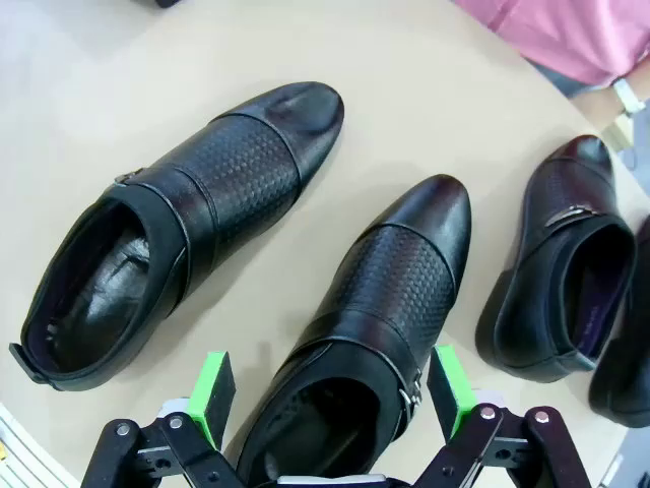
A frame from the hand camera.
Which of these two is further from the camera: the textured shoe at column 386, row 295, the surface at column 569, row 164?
surface at column 569, row 164

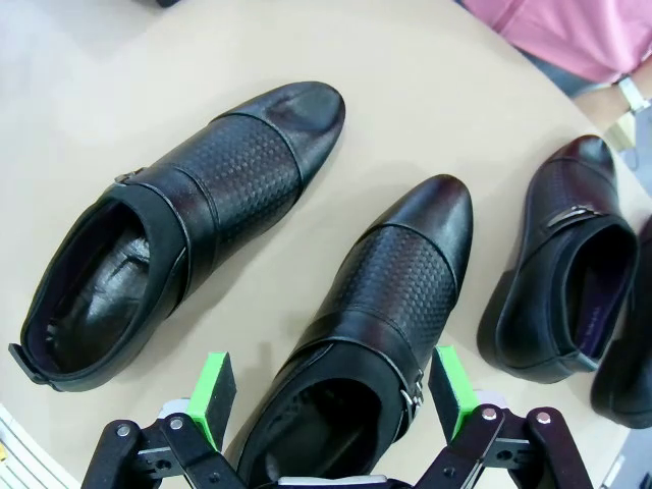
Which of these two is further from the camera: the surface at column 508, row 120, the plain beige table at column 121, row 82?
surface at column 508, row 120

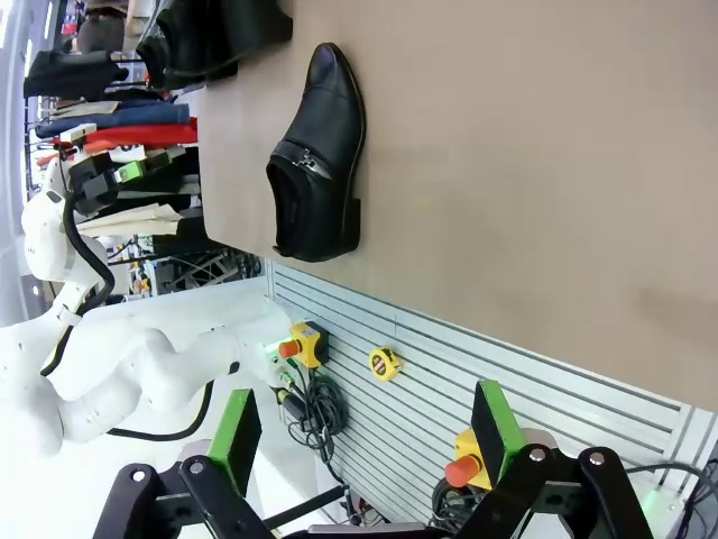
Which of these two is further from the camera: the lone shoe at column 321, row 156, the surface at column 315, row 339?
surface at column 315, row 339

